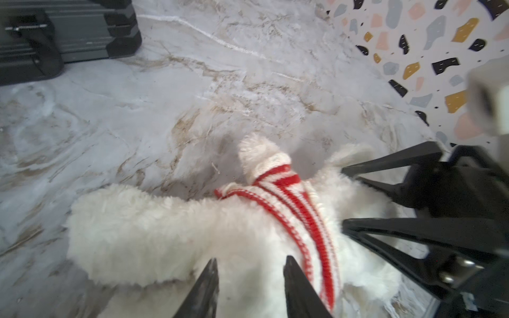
1. Lateral offset, tool tip to the collar at x=289, y=193?
A. 31 millimetres left B. 31 millimetres right
B.
